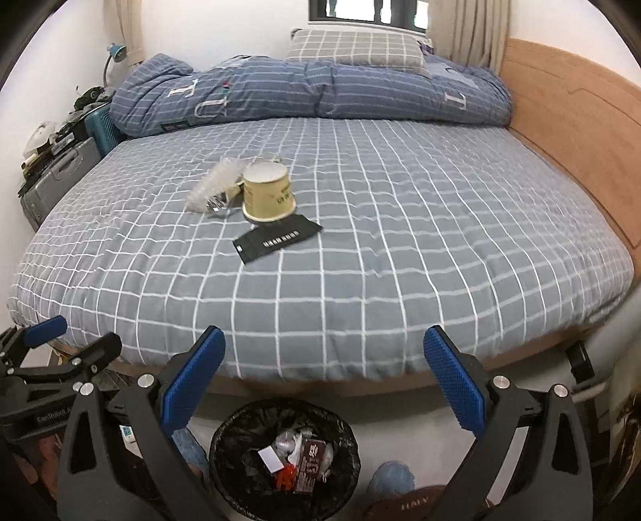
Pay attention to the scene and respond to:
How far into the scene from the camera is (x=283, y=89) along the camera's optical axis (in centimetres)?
70.7

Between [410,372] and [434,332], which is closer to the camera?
[434,332]

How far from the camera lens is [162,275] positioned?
0.284 meters

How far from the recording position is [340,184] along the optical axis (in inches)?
17.27

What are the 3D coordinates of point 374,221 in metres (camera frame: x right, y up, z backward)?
(0.072, 0.060, -0.367)

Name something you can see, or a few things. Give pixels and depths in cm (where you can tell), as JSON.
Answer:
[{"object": "black card", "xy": [277, 239], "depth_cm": 32.7}, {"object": "yellow paper cup", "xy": [269, 196], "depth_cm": 33.5}, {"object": "clear plastic wrapper", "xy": [212, 186]}]

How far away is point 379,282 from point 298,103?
30.37 inches

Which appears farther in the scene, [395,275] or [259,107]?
[259,107]

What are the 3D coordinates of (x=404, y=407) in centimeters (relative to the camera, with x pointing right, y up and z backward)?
(22.8, -43.1, -61.1)

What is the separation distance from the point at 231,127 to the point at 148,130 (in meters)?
0.478

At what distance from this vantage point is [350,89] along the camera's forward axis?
2.374 feet

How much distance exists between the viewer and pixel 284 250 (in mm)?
315

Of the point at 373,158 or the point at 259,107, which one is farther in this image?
the point at 259,107

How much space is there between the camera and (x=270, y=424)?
0.468 meters

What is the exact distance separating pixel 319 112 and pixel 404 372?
0.873 metres

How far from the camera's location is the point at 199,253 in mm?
317

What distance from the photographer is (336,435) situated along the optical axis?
375 mm

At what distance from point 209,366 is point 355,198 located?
366mm
